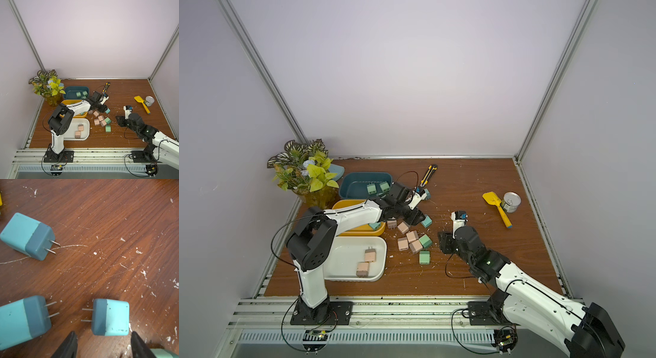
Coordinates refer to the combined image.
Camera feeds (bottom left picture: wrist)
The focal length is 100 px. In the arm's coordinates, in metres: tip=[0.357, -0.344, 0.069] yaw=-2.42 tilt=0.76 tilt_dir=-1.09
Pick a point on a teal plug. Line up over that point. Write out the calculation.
Teal plug: pixel (109, 316)
Spot straight below the gripper: (98, 328)
Error right in the picture ≈ 0.014 m
Error up in the picture ≈ 0.012 m
Picture right, in the arm's axes = (cos(yaw), sin(yaw)) = (cos(-2.42), sin(-2.42)) = (-0.751, -0.661)
Picture up, in the arm's axes = (-sin(yaw), cos(yaw)) = (0.661, -0.751)
Move = error right × picture right + error up × picture up = 0.014 × (-0.751, -0.661) + 0.012 × (0.661, -0.751) = (-0.003, -0.018) m
Goal = tip + move = (0.357, -0.344) + (-0.003, -0.018) = (0.354, -0.362) m
Length of the move = √((-0.003)² + (-0.018)²) = 0.018 m
Lined up to begin with (within 0.02 m)? 0.018 < 0.02, so yes
